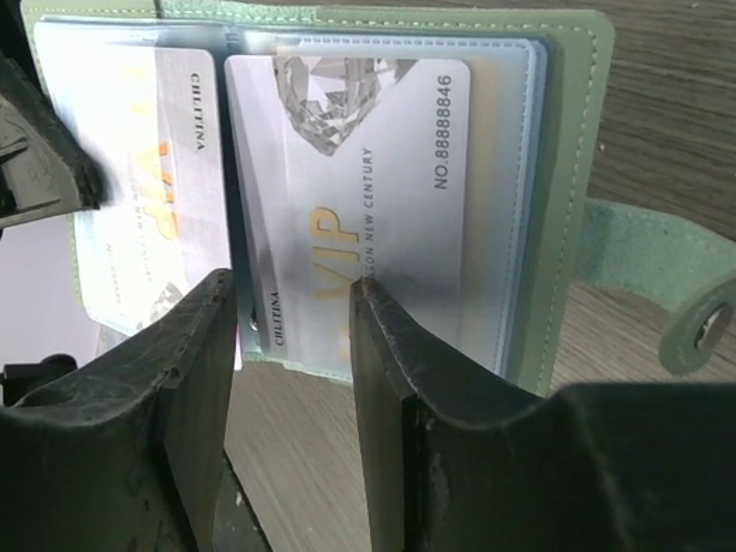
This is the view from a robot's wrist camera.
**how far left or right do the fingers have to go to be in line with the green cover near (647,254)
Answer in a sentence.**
The side-to-side move that centers the gripper on the green cover near (647,254) is 77 mm right.

